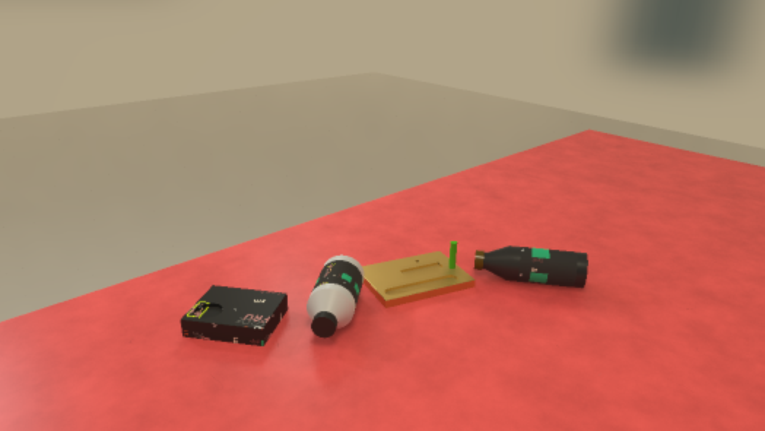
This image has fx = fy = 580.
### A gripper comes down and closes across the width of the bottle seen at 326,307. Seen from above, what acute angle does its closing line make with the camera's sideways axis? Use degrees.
~6 degrees

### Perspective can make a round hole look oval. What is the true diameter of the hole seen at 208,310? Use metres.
~0.036 m

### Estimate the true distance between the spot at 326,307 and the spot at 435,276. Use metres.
~0.208 m

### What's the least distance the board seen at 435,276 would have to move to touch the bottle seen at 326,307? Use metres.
~0.015 m

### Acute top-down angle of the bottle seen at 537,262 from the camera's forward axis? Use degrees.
~79 degrees

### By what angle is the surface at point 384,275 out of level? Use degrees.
~0 degrees

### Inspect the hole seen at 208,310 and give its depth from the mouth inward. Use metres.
~0.005 m

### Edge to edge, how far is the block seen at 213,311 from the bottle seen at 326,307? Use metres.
~0.036 m

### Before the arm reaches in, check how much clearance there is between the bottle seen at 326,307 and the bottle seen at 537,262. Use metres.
~0.169 m

